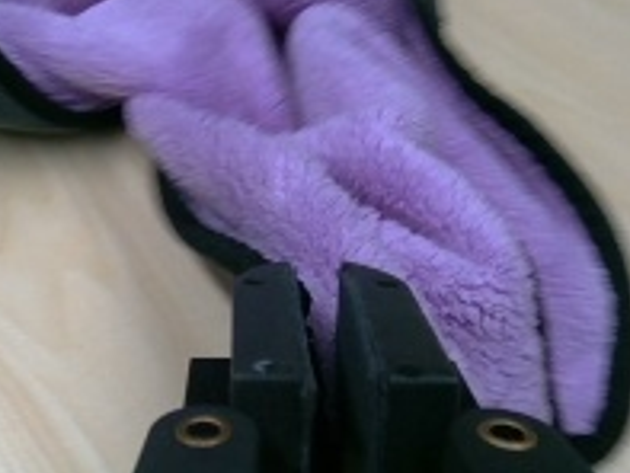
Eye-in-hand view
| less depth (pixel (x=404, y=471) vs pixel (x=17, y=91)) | pixel (x=404, y=471) |
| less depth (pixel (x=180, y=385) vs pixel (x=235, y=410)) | pixel (x=235, y=410) |
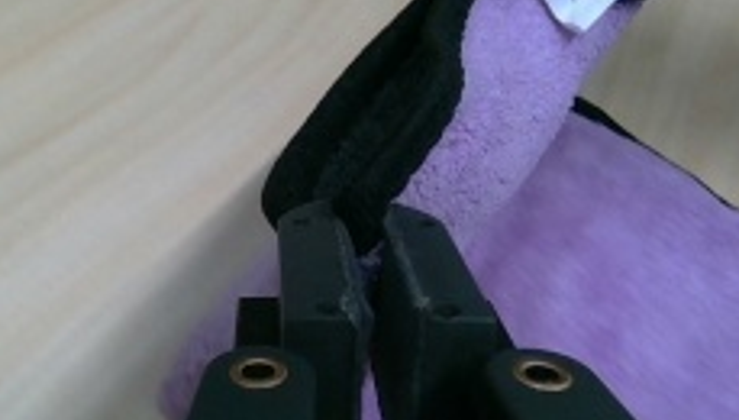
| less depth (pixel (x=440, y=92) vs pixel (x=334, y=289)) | pixel (x=334, y=289) |
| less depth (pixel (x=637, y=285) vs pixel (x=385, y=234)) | pixel (x=385, y=234) |
